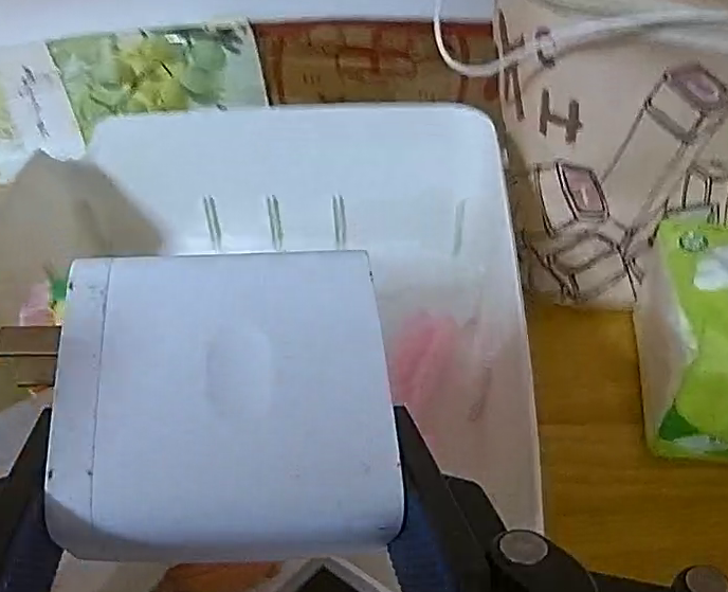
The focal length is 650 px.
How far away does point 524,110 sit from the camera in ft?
0.971

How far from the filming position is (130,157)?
349 mm

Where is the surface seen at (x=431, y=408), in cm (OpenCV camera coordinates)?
(3.1, 4.9, 28.8)

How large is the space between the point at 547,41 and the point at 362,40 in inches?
6.71

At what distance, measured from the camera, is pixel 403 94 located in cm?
42.2

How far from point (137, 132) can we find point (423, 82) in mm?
189

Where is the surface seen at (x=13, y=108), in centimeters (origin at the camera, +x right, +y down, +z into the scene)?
(-27.3, -14.8, 44.7)

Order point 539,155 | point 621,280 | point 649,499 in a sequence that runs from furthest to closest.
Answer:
point 621,280 → point 539,155 → point 649,499

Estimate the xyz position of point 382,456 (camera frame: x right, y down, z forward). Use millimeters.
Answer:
(3, 25, 99)

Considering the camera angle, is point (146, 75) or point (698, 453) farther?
point (146, 75)

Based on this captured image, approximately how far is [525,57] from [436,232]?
0.387 feet

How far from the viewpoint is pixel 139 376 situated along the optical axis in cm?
9.9

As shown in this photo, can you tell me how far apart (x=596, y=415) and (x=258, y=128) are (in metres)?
0.222

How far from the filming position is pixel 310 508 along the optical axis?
93 mm

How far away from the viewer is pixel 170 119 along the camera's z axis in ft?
1.087

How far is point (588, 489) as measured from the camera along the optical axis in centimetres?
26.4

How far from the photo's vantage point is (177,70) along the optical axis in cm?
41.6

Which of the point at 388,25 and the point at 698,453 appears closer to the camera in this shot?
the point at 698,453

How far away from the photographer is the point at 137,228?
377 millimetres

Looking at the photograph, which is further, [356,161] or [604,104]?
[356,161]

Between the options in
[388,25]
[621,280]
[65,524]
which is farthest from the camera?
[388,25]

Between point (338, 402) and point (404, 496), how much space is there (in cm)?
1.8

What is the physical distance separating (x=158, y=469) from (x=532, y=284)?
0.275 metres
